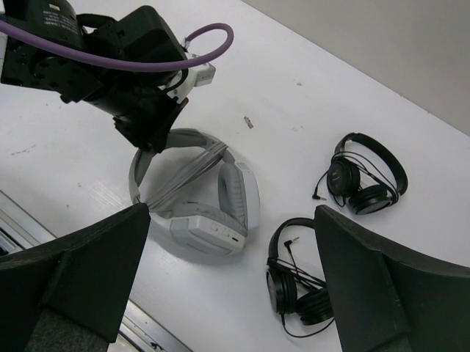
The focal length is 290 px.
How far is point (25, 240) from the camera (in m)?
0.452
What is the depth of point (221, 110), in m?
0.604
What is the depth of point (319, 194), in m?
0.553
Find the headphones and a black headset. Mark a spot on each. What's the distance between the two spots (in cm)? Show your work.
Headphones: at (206, 229), depth ≈ 38.0 cm
Black headset: at (313, 309), depth ≈ 41.0 cm
Difference in the image plane ≈ 19.3 cm
Depth difference = 41.0 - 38.0 = 3.0 cm
Distance = √(difference in the image plane² + depth difference²) = √(19.3² + 3.0²) = 19.5 cm
